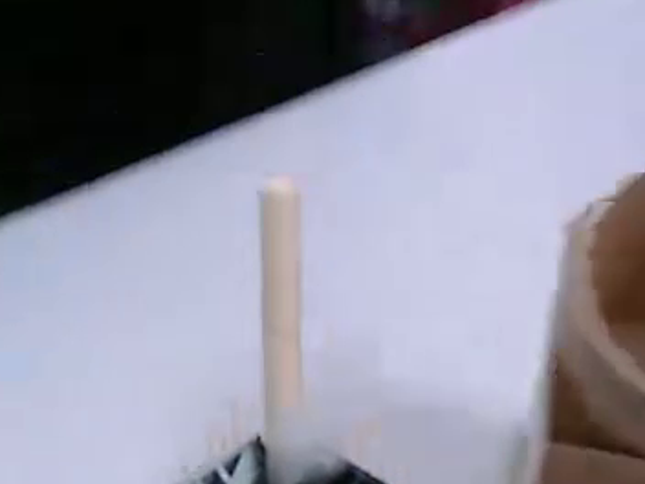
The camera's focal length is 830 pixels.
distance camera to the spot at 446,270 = 430 mm
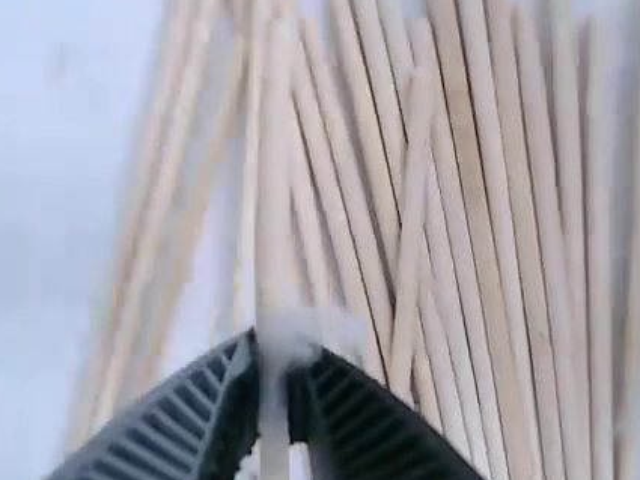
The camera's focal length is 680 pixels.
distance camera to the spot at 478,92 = 164 mm
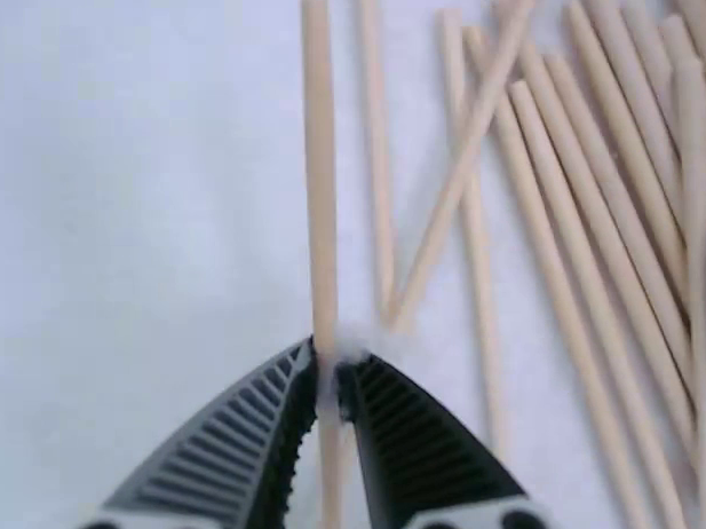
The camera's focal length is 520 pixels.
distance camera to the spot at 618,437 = 147 mm
